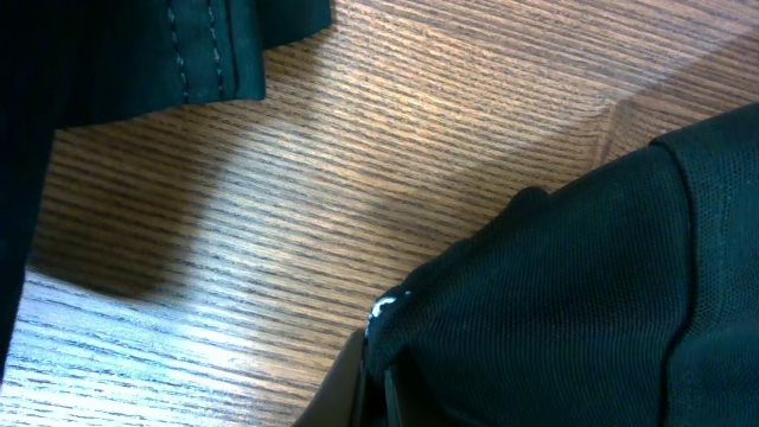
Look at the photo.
- gripper centering move for the dark garment at 575,322: Right: 51 mm, up: 5 mm
